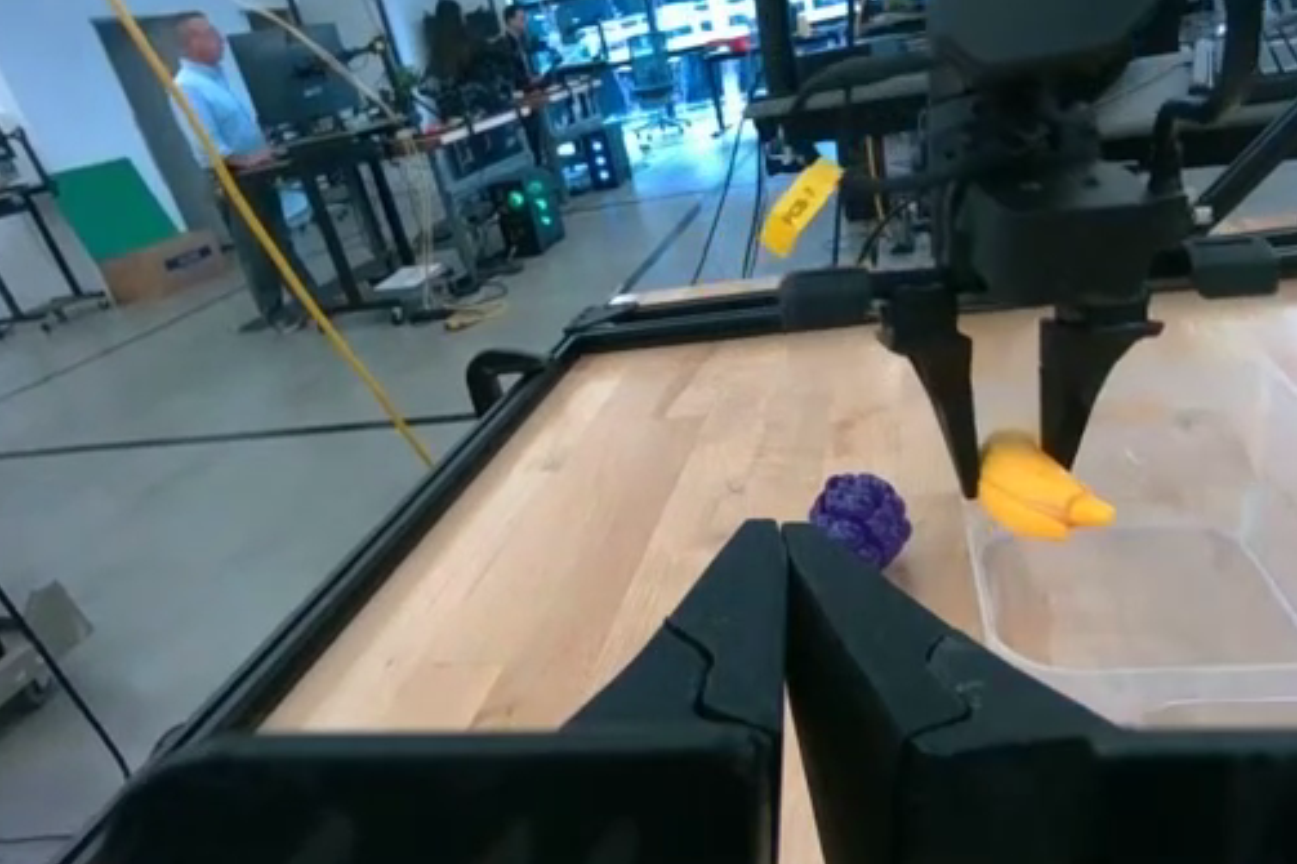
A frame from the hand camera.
Input: What is the depth value of the yellow banana at (1040,501)?
Output: Close to 12.2 inches.
Input: How far from the camera would you say the container at (1275,602) is?
Output: Roughly 13.3 inches from the viewpoint.
Input: How wide does the yellow banana at (1040,501) measure?
Output: The yellow banana at (1040,501): about 1.2 inches.
Input: How long is the yellow banana at (1040,501) in reality?
Output: Maybe 1.8 inches.
Input: Between the yellow banana at (1040,501) and the container at (1275,602), how far is it?
Output: Around 4.7 inches.
